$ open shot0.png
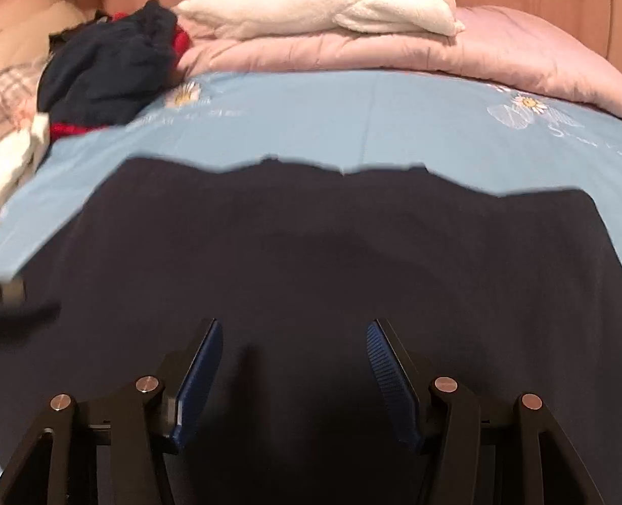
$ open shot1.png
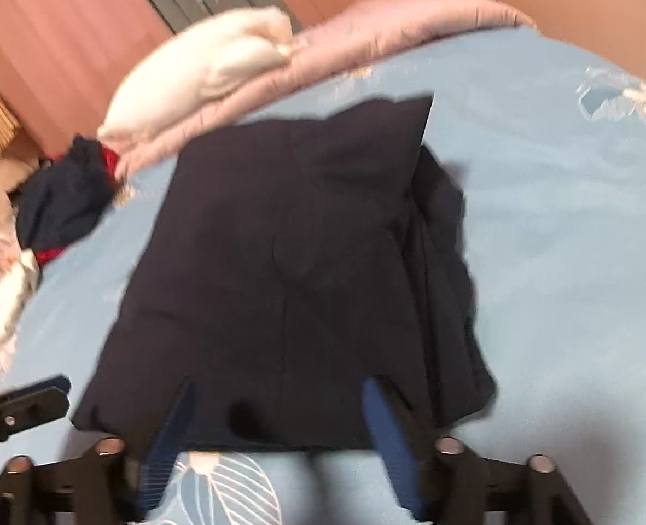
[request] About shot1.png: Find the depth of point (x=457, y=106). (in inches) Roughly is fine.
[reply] Estimated at 12 inches.
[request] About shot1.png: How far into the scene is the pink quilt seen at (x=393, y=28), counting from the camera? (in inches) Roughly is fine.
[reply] It's roughly 20 inches from the lens.
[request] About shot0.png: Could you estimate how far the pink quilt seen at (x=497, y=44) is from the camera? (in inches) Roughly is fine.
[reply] I'd say 15 inches.
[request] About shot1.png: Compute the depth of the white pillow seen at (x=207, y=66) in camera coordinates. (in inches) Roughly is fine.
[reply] It's roughly 22 inches from the lens.
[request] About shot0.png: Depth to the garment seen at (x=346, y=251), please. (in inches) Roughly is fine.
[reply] About 7 inches from the camera.
